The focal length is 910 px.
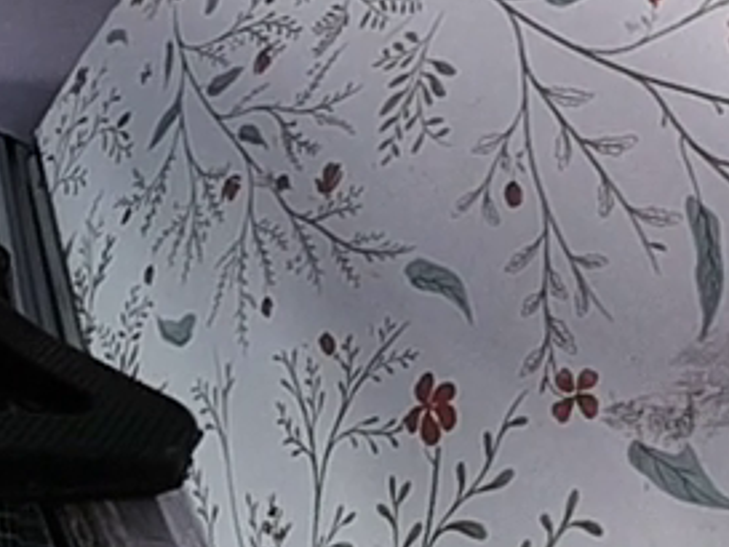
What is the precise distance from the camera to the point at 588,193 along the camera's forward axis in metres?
0.237

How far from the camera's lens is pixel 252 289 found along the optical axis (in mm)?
326

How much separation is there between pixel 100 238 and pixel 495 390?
248mm

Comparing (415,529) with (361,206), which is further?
(361,206)

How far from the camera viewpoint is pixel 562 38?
0.259 meters

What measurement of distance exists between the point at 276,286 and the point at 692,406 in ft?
0.525

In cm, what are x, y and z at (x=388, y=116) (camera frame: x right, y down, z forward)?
(0.8, -5.3, 30.3)

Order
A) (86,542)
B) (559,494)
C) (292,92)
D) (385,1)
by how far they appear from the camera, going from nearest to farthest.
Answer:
1. (86,542)
2. (559,494)
3. (385,1)
4. (292,92)

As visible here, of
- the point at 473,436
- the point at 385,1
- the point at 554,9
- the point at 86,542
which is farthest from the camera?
the point at 385,1

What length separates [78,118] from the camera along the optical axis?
0.481 metres

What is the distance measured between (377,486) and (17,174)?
36.9 cm

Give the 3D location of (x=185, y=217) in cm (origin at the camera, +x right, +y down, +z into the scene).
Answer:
(-7.3, -2.4, 37.1)

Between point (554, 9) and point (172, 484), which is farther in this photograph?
point (554, 9)

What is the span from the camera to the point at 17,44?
55.4 cm

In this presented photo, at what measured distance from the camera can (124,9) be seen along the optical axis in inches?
19.11

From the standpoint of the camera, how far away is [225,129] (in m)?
0.371

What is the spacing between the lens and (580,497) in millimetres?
210

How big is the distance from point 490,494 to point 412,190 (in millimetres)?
101

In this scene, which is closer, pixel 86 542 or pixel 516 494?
pixel 86 542

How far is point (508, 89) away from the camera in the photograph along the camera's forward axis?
0.267 meters

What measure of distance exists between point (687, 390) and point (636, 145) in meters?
0.067

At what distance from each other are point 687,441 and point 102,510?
0.448 ft

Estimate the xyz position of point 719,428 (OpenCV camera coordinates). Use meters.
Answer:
(0.080, 0.033, 0.192)
